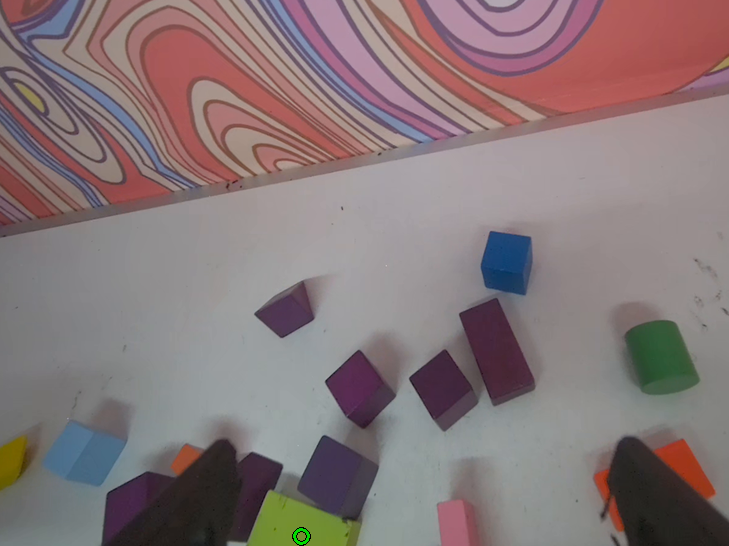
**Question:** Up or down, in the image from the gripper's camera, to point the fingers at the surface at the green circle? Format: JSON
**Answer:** {"estimate": "down"}

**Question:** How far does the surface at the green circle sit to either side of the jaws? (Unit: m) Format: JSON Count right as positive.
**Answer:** {"right_m": -0.072}

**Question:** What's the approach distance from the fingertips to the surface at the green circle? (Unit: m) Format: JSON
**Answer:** {"estimate_m": 0.075}

